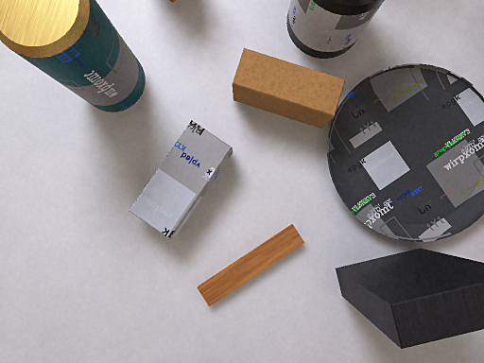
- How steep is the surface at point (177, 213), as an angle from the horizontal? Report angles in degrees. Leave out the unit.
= 0
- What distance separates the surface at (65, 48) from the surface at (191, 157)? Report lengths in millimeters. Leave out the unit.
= 120
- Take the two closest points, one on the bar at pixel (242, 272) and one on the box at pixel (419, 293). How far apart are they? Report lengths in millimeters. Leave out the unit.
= 33
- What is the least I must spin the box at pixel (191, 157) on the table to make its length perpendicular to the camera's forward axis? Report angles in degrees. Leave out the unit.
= 56
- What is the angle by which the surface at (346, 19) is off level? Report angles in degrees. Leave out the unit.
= 90
